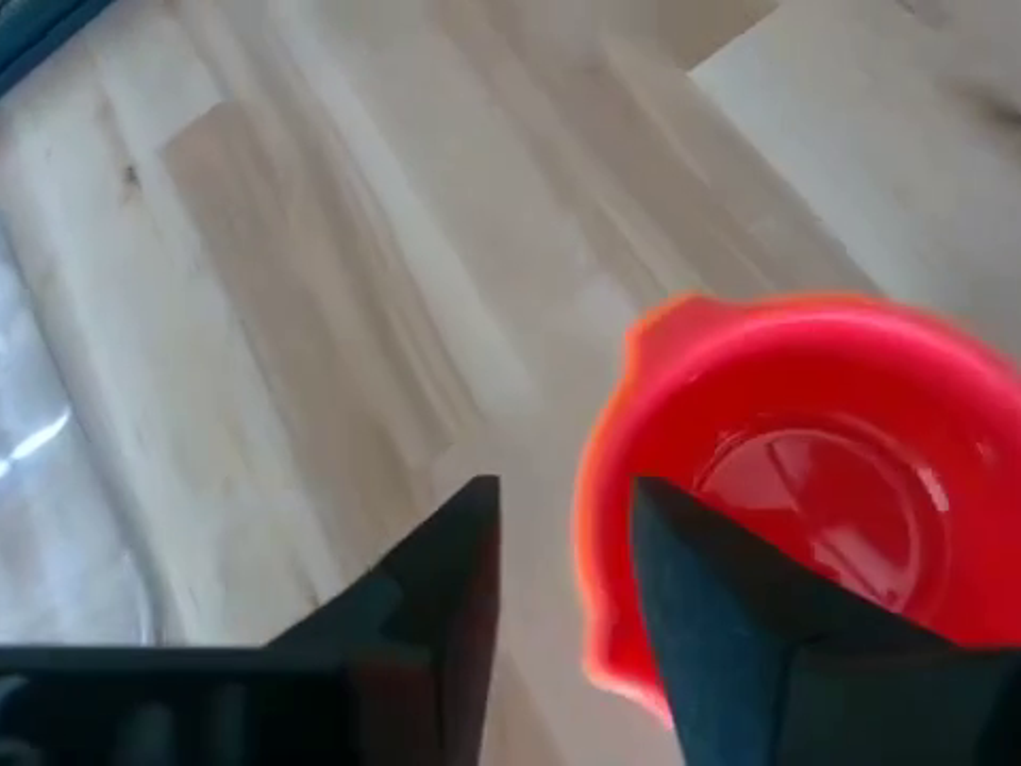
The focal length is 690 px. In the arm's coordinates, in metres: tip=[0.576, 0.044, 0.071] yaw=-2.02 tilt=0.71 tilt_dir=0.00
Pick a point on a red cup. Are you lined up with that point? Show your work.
Red cup: pixel (845, 490)
Spot straight below the gripper: (655, 539)
Error right in the image ≈ 0.045 m
Error up in the image ≈ 0.008 m
Image right, in the arm's axes = (cos(yaw), sin(yaw)) = (cos(-2.02), sin(-2.02)) = (-0.434, -0.901)
Image up, in the arm's axes = (-sin(yaw), cos(yaw)) = (0.901, -0.434)
Move = error right × image right + error up × image up = 0.045 × (-0.434, -0.901) + 0.008 × (0.901, -0.434) = (-0.012, -0.044) m
New position = tip + move = (0.576, 0.044) + (-0.012, -0.044) = (0.564, 0.000) m
Length of the move = √((-0.012)² + (-0.044)²) = 0.046 m
Lined up (within 0.02 m)? 0.046 ≥ 0.02, so no
